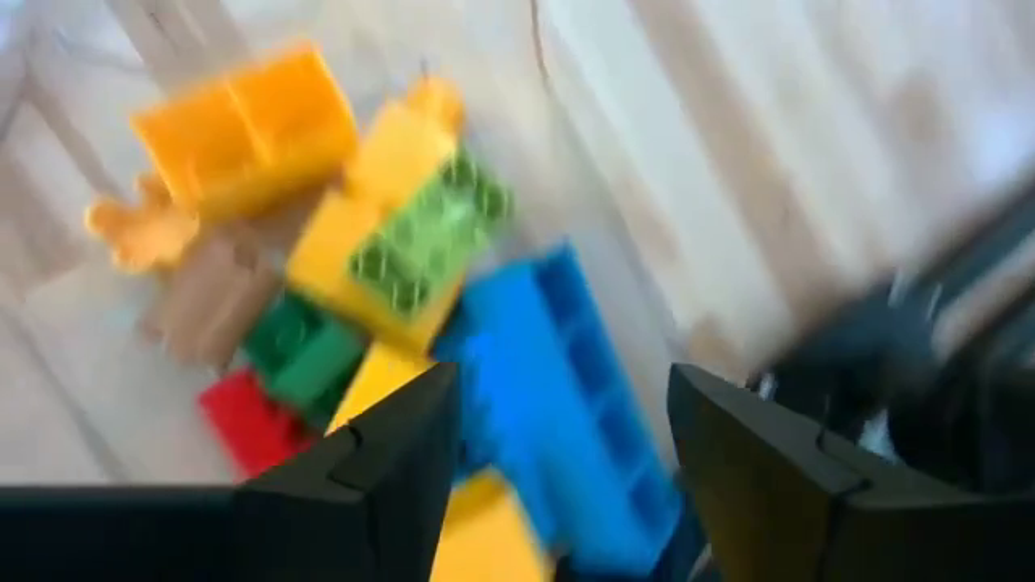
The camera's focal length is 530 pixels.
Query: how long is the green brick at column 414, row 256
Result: 61 millimetres
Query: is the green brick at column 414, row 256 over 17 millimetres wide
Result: yes
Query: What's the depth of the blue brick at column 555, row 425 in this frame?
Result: 202 millimetres
